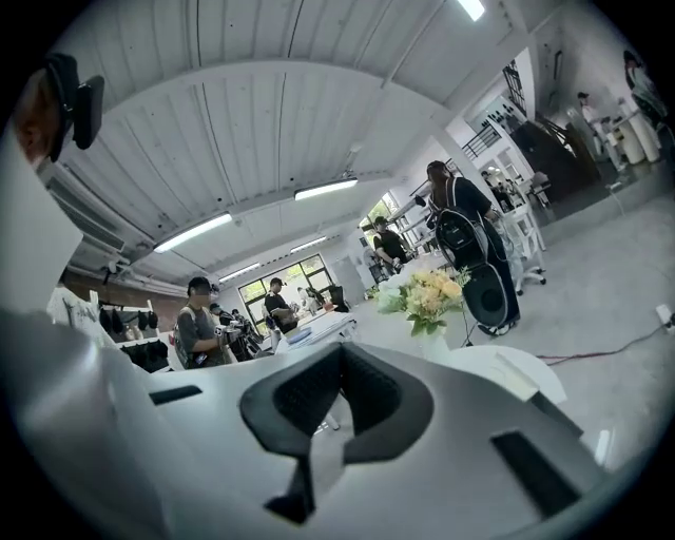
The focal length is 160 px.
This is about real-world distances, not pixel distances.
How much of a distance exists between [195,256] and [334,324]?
3.487m

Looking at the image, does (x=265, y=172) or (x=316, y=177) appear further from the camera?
(x=316, y=177)

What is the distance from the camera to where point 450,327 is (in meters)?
1.566

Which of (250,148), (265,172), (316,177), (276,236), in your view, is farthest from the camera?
(276,236)

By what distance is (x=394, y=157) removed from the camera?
3047 millimetres

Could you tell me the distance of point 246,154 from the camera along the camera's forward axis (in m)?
1.521

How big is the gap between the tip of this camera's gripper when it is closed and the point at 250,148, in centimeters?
227.5

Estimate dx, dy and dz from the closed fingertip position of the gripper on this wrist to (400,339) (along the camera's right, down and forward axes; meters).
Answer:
(0.808, 0.968, 1.904)

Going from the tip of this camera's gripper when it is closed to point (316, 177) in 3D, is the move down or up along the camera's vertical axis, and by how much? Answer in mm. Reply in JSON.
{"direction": "up", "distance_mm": 1658}

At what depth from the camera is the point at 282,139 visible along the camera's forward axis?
1594mm

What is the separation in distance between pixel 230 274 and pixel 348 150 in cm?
413.1

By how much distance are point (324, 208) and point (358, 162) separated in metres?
1.463

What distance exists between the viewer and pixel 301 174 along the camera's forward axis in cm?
238.2

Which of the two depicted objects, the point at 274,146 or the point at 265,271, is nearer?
the point at 274,146

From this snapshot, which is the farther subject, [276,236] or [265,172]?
[276,236]

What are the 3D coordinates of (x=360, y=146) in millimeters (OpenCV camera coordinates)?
(251, -1707, 1937)

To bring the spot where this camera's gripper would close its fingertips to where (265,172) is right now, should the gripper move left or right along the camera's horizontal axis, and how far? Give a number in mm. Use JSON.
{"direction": "left", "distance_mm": 1105}

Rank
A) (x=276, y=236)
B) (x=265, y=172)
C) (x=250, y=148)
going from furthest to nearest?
(x=276, y=236) → (x=265, y=172) → (x=250, y=148)

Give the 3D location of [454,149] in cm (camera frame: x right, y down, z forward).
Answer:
(197.9, -207.0, 207.9)

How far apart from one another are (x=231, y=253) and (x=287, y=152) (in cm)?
287.4

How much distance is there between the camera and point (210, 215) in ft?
6.656

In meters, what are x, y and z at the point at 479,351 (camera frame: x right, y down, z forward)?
(0.413, 0.261, 0.354)

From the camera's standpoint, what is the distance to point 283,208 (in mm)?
3004

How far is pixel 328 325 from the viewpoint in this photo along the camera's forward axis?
4.108 feet

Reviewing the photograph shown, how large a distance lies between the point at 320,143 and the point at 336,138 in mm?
276

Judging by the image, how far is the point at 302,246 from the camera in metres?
4.549

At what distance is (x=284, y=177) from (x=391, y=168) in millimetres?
2609
